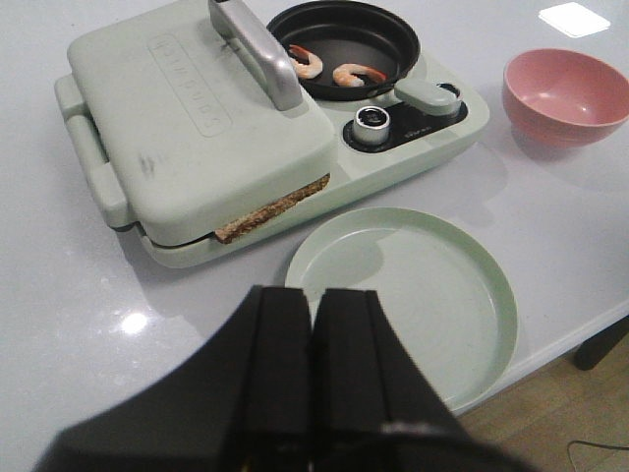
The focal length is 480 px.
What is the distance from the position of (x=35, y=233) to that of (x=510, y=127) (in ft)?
1.65

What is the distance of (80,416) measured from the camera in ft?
1.13

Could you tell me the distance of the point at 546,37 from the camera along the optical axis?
26.43 inches

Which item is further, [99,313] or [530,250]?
[530,250]

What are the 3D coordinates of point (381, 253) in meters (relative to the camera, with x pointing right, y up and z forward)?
(0.059, -0.035, 0.429)

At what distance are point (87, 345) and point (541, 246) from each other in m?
0.40

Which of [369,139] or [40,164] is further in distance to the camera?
[40,164]

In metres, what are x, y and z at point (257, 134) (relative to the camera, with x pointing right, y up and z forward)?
(-0.045, 0.062, 0.372)

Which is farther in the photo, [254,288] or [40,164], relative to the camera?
[40,164]

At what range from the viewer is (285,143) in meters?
0.37

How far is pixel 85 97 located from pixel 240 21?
15.1 cm

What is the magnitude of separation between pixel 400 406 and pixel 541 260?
41.2 cm

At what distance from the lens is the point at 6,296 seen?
402 millimetres

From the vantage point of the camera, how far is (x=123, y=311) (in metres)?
0.40

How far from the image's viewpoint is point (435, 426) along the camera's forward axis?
0.235 feet

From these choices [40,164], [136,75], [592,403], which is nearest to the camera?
[136,75]

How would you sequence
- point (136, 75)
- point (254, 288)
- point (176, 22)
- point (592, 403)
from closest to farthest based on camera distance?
1. point (254, 288)
2. point (136, 75)
3. point (176, 22)
4. point (592, 403)

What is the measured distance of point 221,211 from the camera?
13.91 inches

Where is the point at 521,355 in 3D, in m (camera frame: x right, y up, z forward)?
(0.163, -0.111, 0.383)

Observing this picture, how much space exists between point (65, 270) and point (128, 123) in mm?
142

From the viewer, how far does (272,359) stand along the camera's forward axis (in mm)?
87

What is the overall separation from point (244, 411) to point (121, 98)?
1.260 ft

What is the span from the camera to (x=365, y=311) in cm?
10.4
